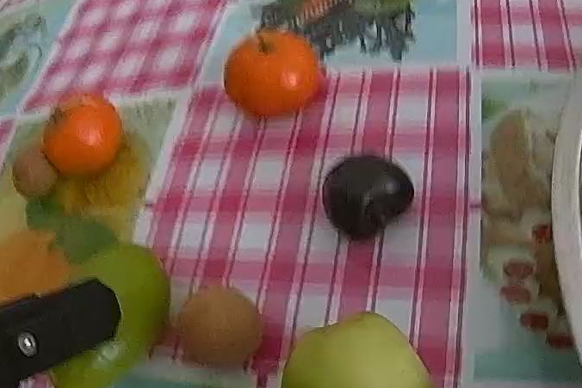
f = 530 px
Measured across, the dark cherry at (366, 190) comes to 2.7 cm.
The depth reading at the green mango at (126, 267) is 16.0 cm.
